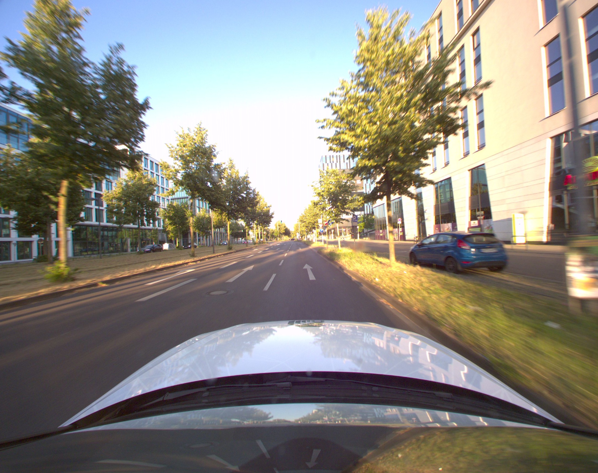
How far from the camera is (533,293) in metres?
4.61

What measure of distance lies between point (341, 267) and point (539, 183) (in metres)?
15.6

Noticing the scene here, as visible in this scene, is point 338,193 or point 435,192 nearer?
point 338,193

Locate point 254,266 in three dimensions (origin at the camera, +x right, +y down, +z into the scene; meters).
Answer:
(-2.67, 1.68, 12.20)

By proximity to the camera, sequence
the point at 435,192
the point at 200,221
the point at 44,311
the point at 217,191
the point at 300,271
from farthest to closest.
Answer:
the point at 200,221
the point at 435,192
the point at 217,191
the point at 300,271
the point at 44,311

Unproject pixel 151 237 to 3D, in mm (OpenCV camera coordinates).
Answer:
(-32214, 431, 47496)

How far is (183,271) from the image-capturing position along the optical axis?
36.5ft

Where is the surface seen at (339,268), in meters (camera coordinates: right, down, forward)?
(1.73, 1.56, 10.69)

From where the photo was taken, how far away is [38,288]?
7211 millimetres

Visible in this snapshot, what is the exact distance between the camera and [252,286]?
7.18 meters

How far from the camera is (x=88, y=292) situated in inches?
274

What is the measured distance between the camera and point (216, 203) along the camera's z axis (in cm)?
1844

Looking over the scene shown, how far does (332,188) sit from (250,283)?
42.2 ft

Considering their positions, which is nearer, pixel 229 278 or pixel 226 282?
pixel 226 282

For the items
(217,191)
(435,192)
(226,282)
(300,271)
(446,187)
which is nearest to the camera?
(226,282)

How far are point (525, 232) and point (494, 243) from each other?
13.3 metres

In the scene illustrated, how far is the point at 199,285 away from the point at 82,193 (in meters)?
21.9

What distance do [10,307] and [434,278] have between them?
35.1 feet

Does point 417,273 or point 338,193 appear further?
point 338,193

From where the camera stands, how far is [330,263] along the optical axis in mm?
12638

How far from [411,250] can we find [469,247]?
3.03 metres

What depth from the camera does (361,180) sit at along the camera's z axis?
10.5 m

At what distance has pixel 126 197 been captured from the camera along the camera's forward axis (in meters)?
26.3
